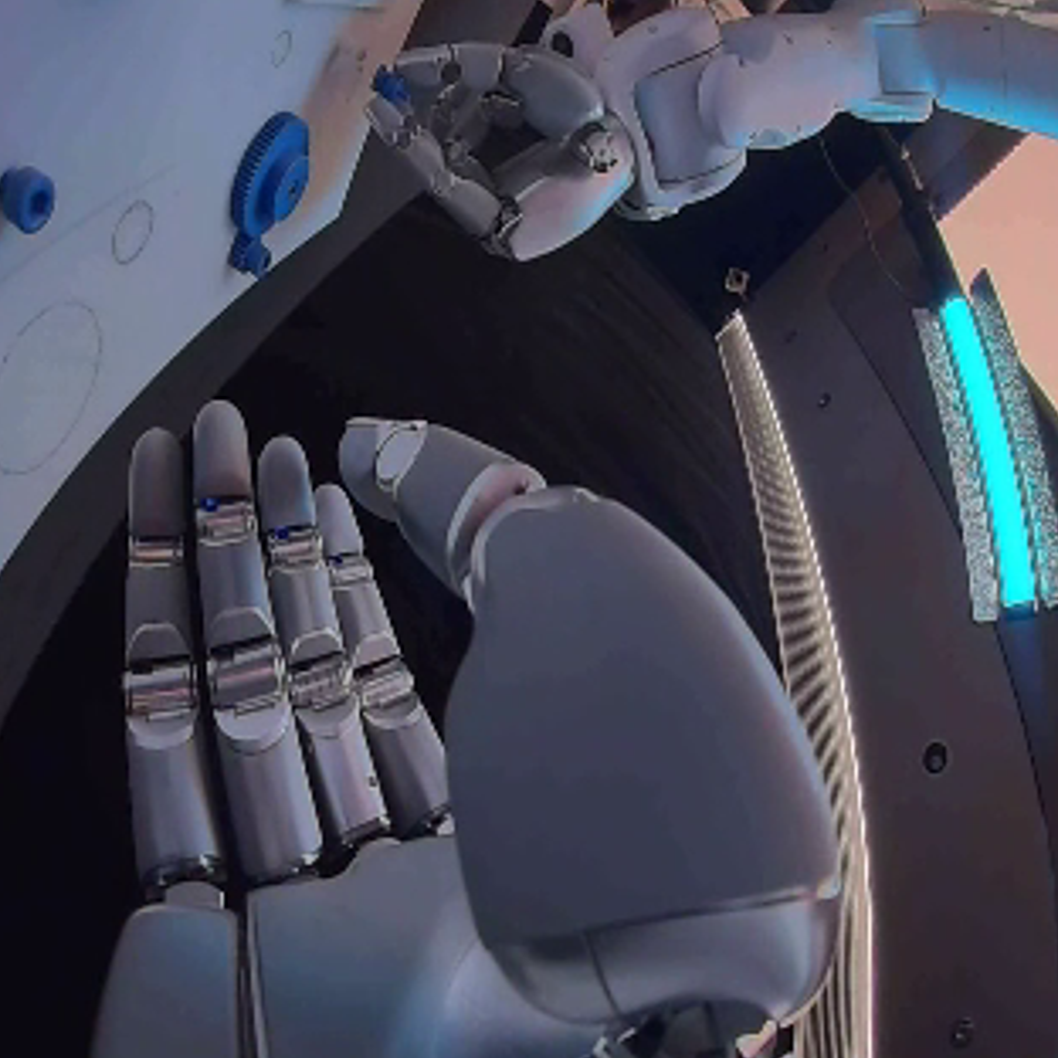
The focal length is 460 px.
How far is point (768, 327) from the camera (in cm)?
243.0
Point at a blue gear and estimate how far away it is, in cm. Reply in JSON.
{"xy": [272, 174], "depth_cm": 19.7}
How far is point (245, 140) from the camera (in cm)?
17.2
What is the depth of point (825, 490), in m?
1.77
